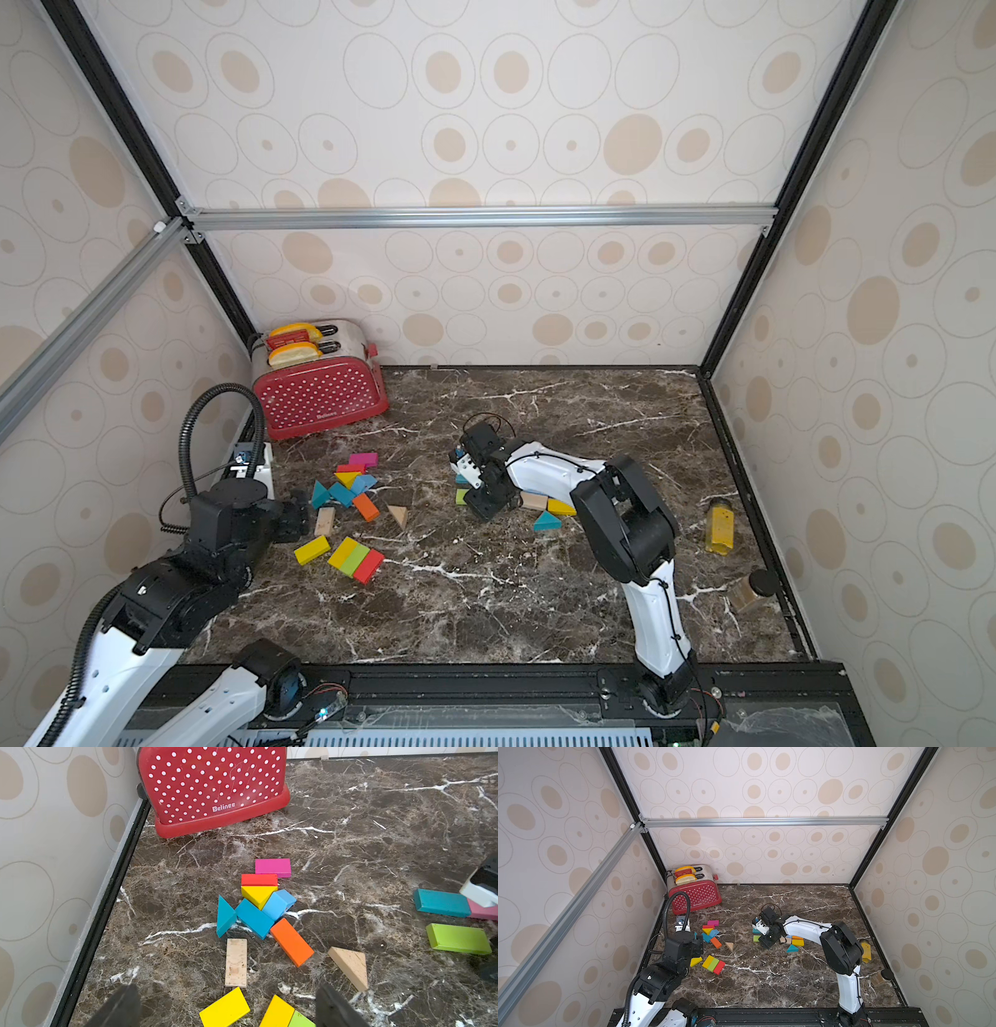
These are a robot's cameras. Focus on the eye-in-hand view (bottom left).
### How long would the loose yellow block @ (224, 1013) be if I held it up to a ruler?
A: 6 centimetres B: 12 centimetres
A: 6 centimetres

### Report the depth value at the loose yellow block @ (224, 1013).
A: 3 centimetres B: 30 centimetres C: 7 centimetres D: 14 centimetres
B: 30 centimetres

